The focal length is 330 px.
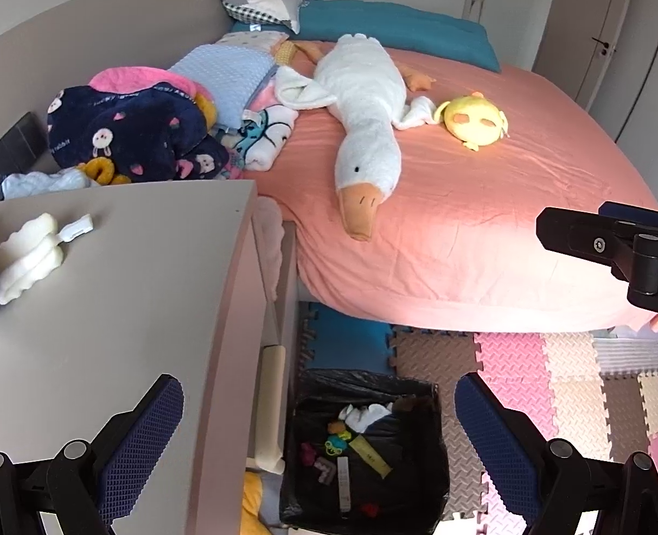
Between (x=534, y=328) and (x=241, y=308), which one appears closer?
(x=241, y=308)

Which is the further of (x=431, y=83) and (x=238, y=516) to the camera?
(x=431, y=83)

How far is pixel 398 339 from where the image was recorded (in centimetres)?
100.2

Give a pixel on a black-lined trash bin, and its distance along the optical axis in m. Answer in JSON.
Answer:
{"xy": [421, 529], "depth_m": 0.510}

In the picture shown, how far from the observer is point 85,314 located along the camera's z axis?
0.193 metres

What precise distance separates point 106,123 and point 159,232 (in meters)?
0.327

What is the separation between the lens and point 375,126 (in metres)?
0.693

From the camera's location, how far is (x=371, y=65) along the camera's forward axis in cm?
82.1

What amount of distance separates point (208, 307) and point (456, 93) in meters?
1.242

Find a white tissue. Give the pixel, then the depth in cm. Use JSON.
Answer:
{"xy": [365, 414], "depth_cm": 79.7}

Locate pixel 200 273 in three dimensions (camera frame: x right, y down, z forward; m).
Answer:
(-0.088, 0.003, 0.220)

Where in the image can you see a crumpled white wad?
[29, 259]

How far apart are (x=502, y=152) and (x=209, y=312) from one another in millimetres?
979

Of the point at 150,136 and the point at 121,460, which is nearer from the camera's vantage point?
the point at 121,460

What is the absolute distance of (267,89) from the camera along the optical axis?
796mm

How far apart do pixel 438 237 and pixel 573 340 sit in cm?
82.2

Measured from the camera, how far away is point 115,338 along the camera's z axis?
0.185m

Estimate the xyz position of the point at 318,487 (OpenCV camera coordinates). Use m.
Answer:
(-0.024, 0.540, 0.700)

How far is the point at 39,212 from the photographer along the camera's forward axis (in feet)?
0.840

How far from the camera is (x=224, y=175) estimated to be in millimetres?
572
